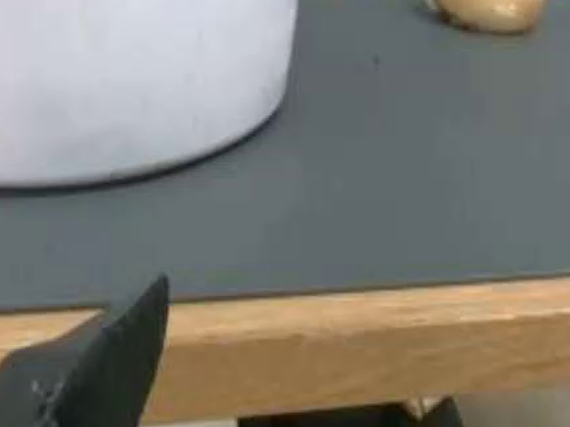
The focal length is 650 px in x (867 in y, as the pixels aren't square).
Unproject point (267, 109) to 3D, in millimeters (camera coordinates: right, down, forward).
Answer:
(-7, -36, 311)

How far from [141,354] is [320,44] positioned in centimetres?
32.3

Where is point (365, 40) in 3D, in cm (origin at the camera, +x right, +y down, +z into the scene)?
(5.4, -8.4, 43.2)

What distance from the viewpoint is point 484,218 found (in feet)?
0.824

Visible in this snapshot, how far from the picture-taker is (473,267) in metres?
0.225

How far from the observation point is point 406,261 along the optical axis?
228mm

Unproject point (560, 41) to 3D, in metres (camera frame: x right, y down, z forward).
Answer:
(0.194, -0.091, 0.447)

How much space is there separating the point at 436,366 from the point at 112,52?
5.58 inches

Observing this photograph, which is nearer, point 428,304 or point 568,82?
point 428,304

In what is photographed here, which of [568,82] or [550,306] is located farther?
[568,82]

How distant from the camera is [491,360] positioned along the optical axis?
0.215 metres

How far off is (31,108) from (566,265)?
19.7 centimetres

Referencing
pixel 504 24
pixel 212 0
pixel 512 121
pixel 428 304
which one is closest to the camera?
pixel 428 304

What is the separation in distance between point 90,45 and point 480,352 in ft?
0.515

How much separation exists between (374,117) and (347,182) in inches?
2.58

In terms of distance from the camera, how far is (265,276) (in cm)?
22.1

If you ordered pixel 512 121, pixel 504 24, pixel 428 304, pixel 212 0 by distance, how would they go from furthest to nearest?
pixel 504 24 → pixel 512 121 → pixel 212 0 → pixel 428 304

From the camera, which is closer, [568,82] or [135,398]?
[135,398]

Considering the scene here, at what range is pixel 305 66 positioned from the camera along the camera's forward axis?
385mm

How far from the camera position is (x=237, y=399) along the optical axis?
0.705 ft

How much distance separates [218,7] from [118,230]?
0.246 ft

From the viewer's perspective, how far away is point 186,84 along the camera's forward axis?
10.43 inches

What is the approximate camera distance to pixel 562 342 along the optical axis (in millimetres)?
216
